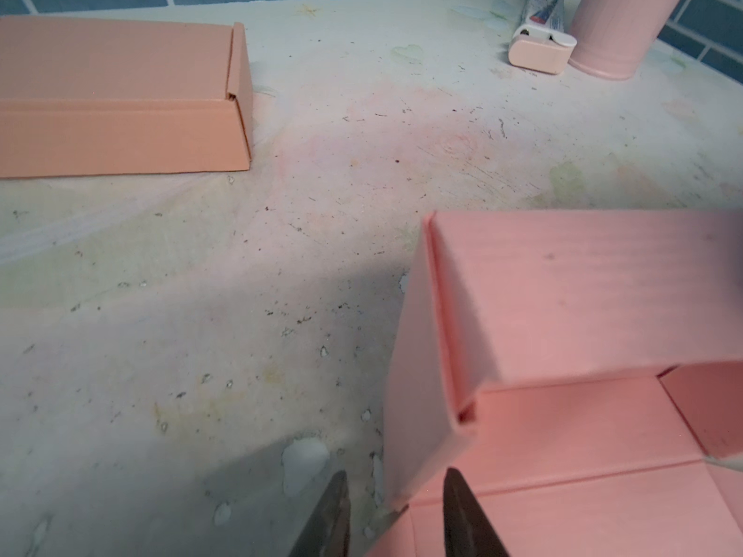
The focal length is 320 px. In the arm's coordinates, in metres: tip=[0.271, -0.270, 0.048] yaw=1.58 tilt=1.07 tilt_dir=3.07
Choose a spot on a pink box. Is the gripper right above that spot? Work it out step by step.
Pink box: pixel (614, 295)
Spot straight below the gripper: (376, 498)
Offset right in the image ~ 0.031 m
Offset up in the image ~ 0.021 m
Image right, in the arm's axes = (cos(yaw), sin(yaw)) = (cos(1.58), sin(1.58)) = (-0.009, 1.000)
Image up, in the arm's axes = (-sin(yaw), cos(yaw)) = (-1.000, -0.009)
Move = offset right * image right + offset up * image up = 0.031 * (-0.009, 1.000) + 0.021 * (-1.000, -0.009) = (-0.021, 0.031) m
Goal = tip + move = (0.271, -0.270) + (-0.021, 0.031) = (0.250, -0.239) m
Distance to move = sqrt((-0.021)**2 + 0.031**2) = 0.037 m
Lined up (within 0.02 m)? 0.037 >= 0.02, so no
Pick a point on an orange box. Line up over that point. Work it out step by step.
Orange box: pixel (100, 90)
Spot straight below the gripper: (376, 498)
Offset right in the image ~ -0.164 m
Offset up in the image ~ 0.185 m
Image right, in the arm's axes = (cos(yaw), sin(yaw)) = (cos(1.58), sin(1.58)) = (-0.009, 1.000)
Image up, in the arm's axes = (-sin(yaw), cos(yaw)) = (-1.000, -0.009)
Move = offset right * image right + offset up * image up = -0.164 * (-0.009, 1.000) + 0.185 * (-1.000, -0.009) = (-0.184, -0.166) m
Goal = tip + move = (0.271, -0.270) + (-0.184, -0.166) = (0.087, -0.436) m
Distance to move = sqrt((-0.184)**2 + (-0.166)**2) = 0.248 m
Lined up already (within 0.02 m)? 0.248 >= 0.02, so no
